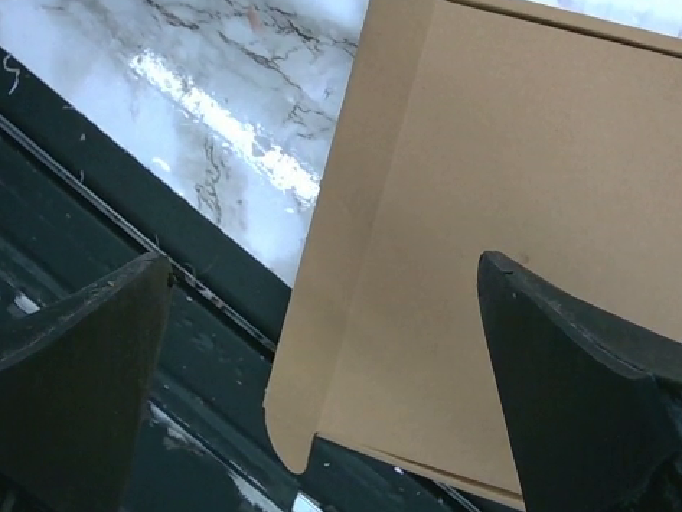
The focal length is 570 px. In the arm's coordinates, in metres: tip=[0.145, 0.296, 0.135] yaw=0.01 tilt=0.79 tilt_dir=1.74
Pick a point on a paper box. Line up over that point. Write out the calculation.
Paper box: at (581, 146)
Spot straight below the gripper: (363, 219)
Gap right in the image ≈ 0.086 m
Gap up in the image ≈ 0.029 m
Image right, in the arm's axes = (cos(yaw), sin(yaw)) = (cos(0.01), sin(0.01)) = (1.000, 0.010)
Image up, in the arm's axes = (-sin(yaw), cos(yaw)) = (-0.010, 1.000)
Move = gap right × image right + gap up × image up = 0.086 × (1.000, 0.010) + 0.029 × (-0.010, 1.000) = (0.086, 0.030) m
Goal = tip + move = (0.145, 0.296) + (0.086, 0.030) = (0.231, 0.326) m
Length of the move = √(0.086² + 0.030²) = 0.091 m
Lined up to begin with (within 0.02 m)? 0.091 ≥ 0.02, so no
